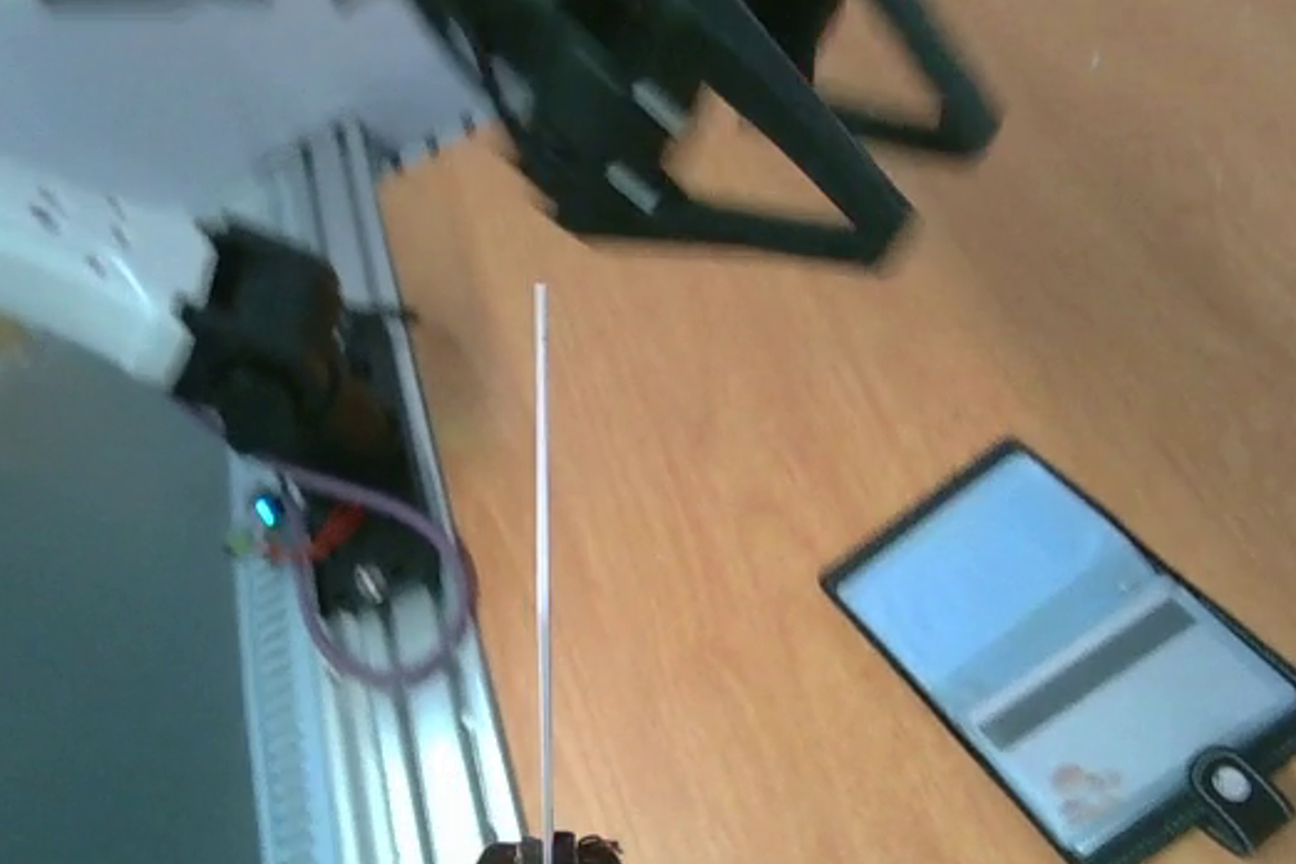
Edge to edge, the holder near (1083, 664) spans 0.103 meters.
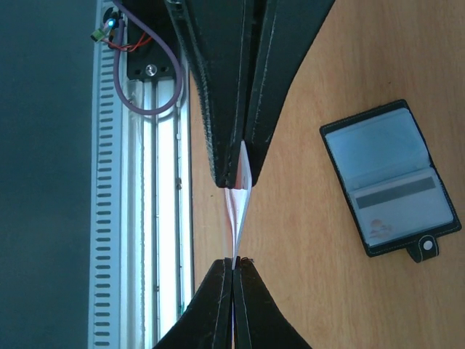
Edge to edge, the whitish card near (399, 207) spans 0.061 meters.
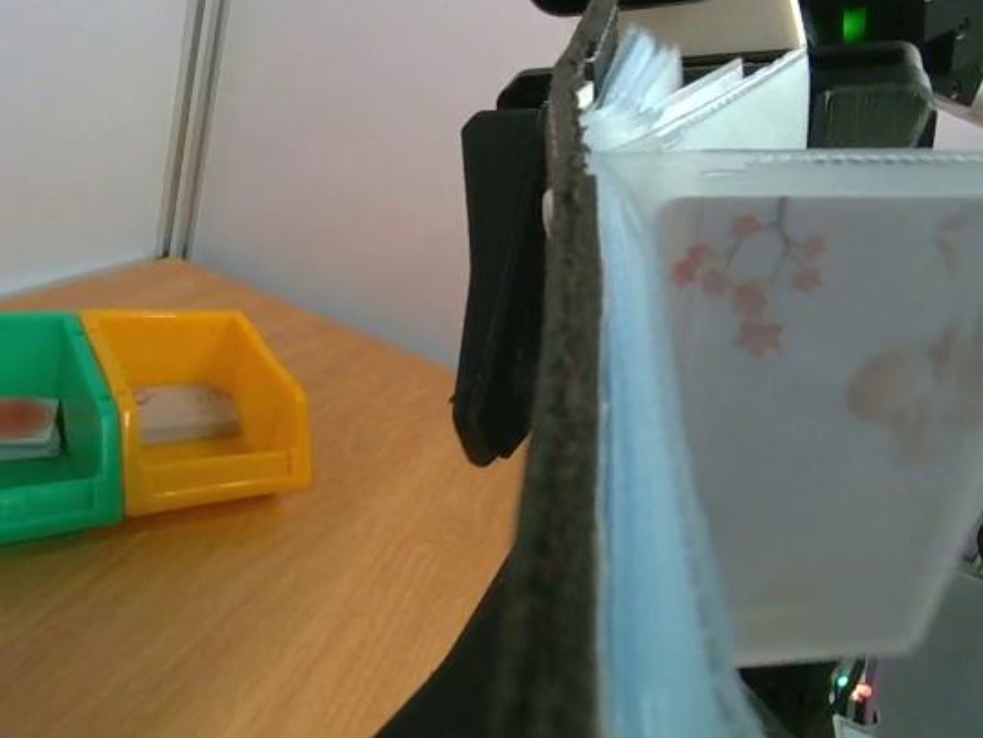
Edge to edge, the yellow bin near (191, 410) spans 0.119 meters.
